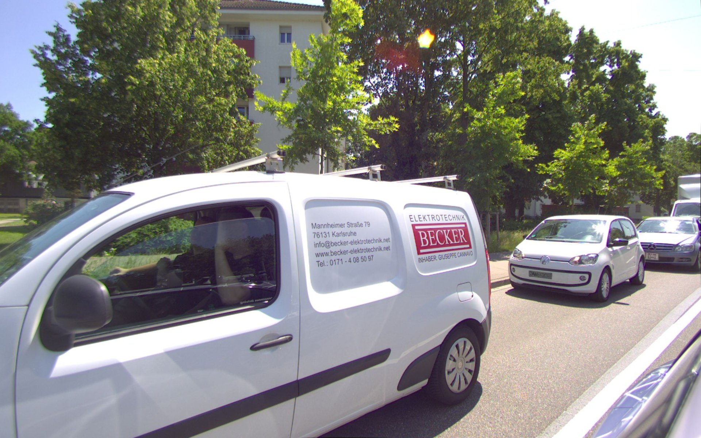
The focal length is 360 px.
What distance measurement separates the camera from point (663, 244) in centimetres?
986

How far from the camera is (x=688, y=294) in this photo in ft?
21.7

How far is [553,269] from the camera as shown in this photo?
21.1 feet

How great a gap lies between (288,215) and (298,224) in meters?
0.07

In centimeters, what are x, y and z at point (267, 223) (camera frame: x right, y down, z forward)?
(-48, 5, 219)

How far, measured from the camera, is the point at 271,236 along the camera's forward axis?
6.91ft

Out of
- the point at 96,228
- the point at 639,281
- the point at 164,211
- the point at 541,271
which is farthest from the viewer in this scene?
the point at 639,281

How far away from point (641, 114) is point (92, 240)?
42.3 metres

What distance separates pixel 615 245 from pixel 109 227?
7850 mm

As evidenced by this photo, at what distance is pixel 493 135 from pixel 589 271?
8.42 metres

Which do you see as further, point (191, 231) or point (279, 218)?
point (279, 218)

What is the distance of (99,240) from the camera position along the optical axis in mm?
1502

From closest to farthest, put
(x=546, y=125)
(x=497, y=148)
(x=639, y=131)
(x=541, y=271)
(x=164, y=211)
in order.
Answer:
(x=164, y=211)
(x=541, y=271)
(x=497, y=148)
(x=546, y=125)
(x=639, y=131)

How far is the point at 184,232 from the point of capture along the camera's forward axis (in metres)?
1.74

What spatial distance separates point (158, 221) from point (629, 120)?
3866cm

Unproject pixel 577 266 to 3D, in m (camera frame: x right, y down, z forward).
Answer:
(3.95, 0.84, 6.17)

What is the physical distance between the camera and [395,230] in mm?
2600

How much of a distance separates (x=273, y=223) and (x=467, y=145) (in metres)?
12.8

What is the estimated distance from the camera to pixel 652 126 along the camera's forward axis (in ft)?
107

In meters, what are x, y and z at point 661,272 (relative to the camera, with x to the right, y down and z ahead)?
(7.86, 1.40, 9.04)

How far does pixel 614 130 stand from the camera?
1284 inches

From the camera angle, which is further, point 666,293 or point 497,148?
point 497,148

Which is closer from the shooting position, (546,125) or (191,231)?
(191,231)
